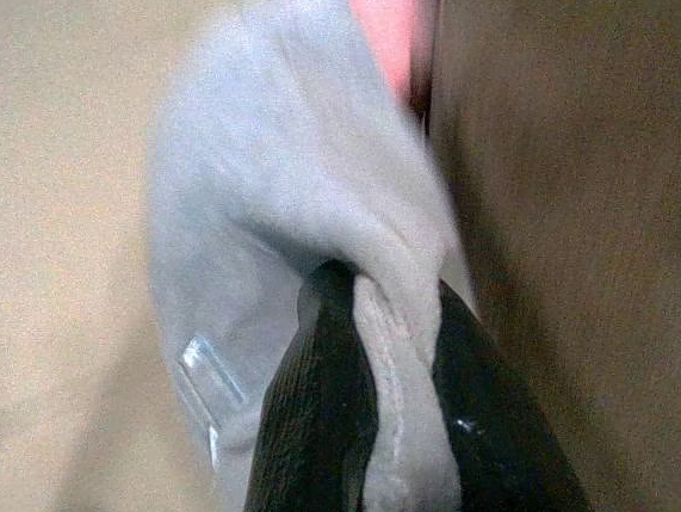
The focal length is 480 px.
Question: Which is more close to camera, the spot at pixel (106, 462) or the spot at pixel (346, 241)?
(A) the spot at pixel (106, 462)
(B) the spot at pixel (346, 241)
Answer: (B)

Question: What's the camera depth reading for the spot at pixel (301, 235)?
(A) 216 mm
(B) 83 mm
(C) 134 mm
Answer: (B)

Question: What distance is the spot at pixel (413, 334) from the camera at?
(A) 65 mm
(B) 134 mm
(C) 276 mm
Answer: (A)

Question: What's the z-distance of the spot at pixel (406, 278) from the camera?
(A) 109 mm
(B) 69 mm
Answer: (B)

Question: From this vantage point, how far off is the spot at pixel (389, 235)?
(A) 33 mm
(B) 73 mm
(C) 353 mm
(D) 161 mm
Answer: (B)

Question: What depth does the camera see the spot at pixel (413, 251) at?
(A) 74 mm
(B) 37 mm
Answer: (A)

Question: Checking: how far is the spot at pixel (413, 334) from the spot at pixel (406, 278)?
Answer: 8 mm

